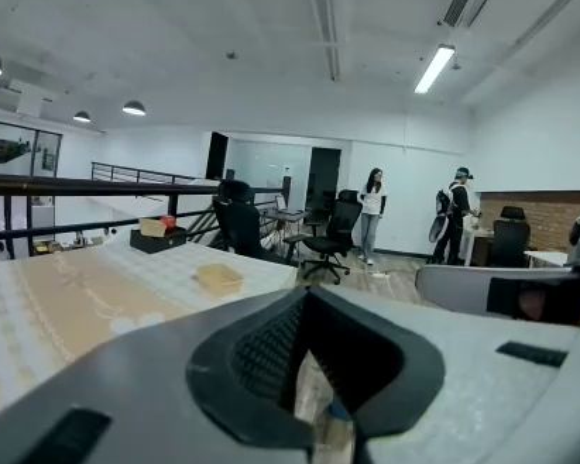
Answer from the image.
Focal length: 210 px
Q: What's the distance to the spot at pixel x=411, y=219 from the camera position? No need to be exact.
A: approximately 148 inches
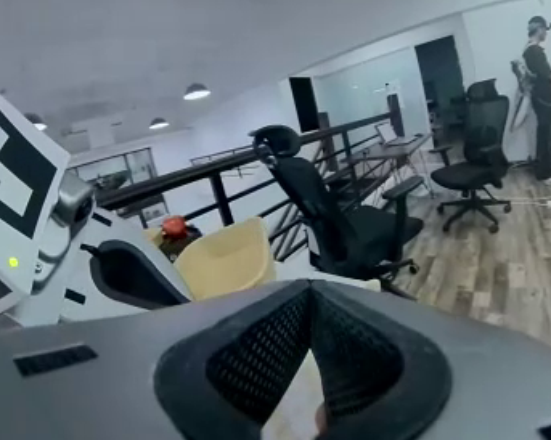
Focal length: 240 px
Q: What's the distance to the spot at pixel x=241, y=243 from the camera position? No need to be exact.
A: approximately 14 inches
